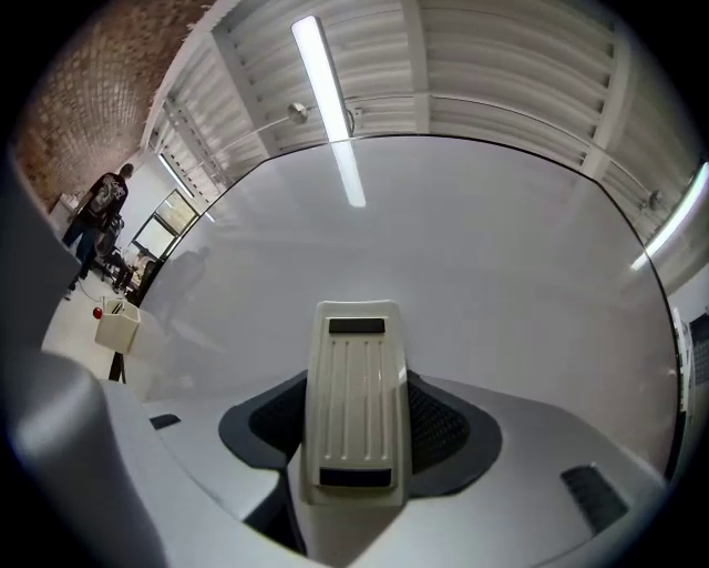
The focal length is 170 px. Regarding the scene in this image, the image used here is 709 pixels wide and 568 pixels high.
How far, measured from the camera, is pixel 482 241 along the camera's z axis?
14.0 cm

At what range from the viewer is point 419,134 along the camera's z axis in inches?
13.58

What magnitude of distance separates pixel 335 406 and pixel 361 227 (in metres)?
0.17

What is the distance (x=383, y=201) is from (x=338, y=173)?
0.14m

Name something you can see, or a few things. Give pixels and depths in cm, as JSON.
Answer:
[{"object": "board", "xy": [443, 255], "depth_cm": 14.0}, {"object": "ribbed eraser", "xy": [355, 406], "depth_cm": 7.2}]

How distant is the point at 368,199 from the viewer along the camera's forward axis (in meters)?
0.21

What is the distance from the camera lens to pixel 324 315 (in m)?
0.10

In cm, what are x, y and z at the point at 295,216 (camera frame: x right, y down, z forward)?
(-9.1, -9.9, 22.8)

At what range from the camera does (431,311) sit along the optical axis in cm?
11.6

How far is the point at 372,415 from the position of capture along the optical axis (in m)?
0.07

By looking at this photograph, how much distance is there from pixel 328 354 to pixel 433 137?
52.4 cm

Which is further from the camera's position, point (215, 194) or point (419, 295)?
point (215, 194)

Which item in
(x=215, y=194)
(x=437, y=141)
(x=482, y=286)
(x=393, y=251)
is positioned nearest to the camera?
(x=482, y=286)

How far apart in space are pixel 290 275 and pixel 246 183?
496mm

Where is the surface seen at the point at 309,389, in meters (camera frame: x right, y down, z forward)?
(-0.024, 0.054, 0.076)

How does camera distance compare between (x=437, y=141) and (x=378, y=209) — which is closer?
(x=378, y=209)

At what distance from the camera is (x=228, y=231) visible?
0.891 ft

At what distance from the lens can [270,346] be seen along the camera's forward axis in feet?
0.43
